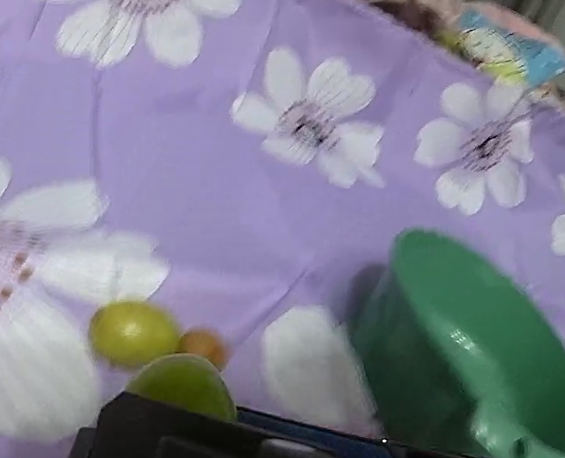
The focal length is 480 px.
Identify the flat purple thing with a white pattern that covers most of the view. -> It is a cloth printed with white flowers.
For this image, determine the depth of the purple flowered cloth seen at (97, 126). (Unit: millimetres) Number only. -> 407
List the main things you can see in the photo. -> Flowered cloth, green container, small round fruits, black gripper
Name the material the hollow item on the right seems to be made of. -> Plastic
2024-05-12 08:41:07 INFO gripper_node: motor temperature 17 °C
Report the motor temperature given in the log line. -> The motor temperature is 17 °C.
